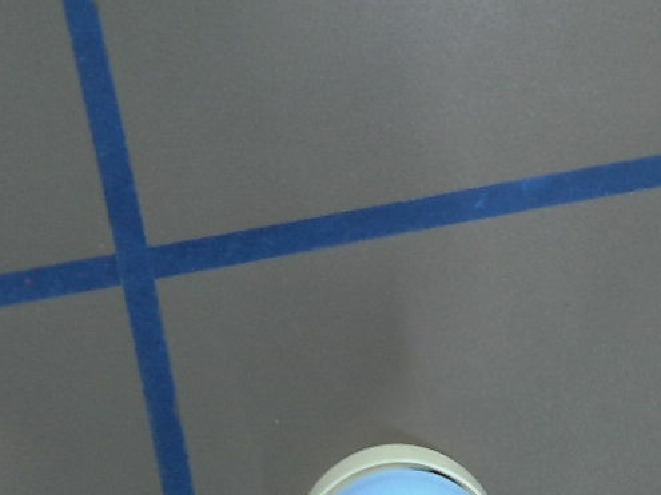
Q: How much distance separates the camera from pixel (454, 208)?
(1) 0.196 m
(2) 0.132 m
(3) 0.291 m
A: (1) 0.196 m
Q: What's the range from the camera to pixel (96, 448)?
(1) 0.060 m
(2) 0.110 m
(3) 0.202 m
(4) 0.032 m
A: (3) 0.202 m
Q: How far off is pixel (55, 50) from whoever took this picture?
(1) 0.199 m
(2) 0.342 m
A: (1) 0.199 m
